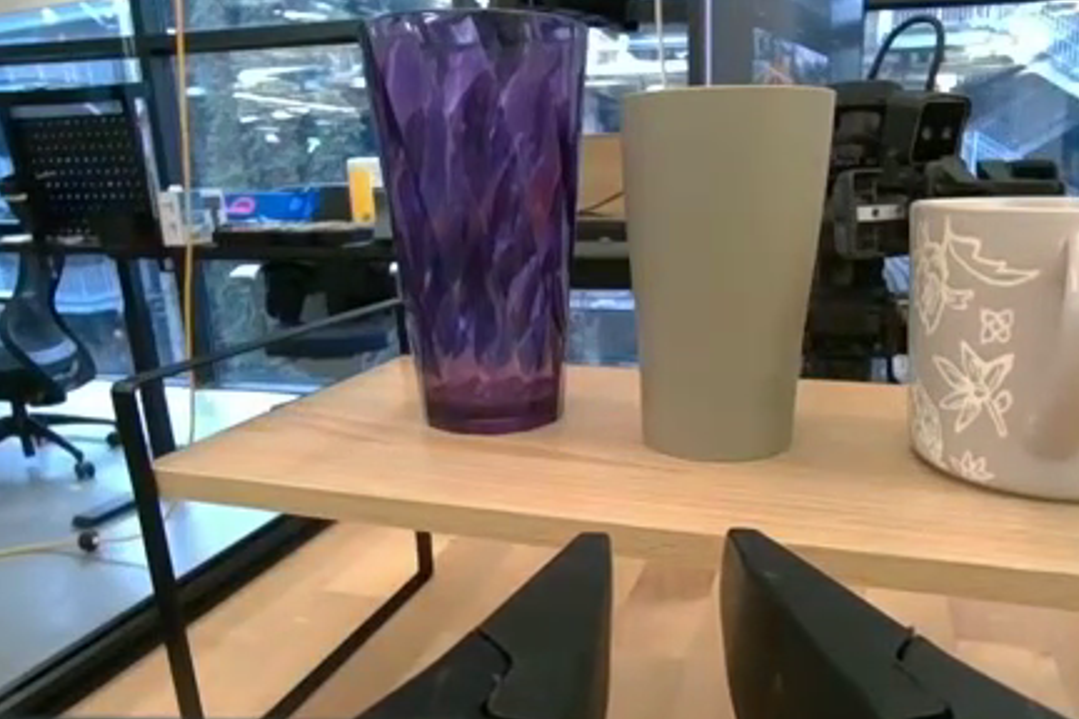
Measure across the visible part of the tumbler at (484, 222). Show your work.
Physical span ≈ 7.1 cm
Edges: (393, 222), (573, 222)
Apparent span = 573 - 393 = 180 px
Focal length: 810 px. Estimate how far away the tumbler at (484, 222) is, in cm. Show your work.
Distance = focal length × physical span / apparent span = 810 × 7.1 / 180 = 31.9 cm
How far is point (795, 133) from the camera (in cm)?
26.9
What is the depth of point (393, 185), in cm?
31.7
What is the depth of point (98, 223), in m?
2.120
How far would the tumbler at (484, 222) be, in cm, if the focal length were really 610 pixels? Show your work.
Distance = focal length × physical span / apparent span = 610 × 7.1 / 180 = 24.1 cm
